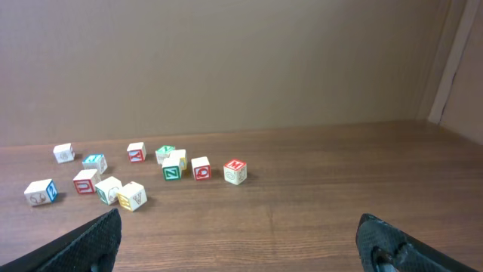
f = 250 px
Input: Along the line the hand is pointing, how far ahead of the fingertips does the pale wooden cube at (41, 191) lie, in m?
Output: 0.244 meters
Input: Relative to the gripper, is the pale wooden cube at (41, 191) on the left? Write 1 for yes and 0 for no.
Output: 1
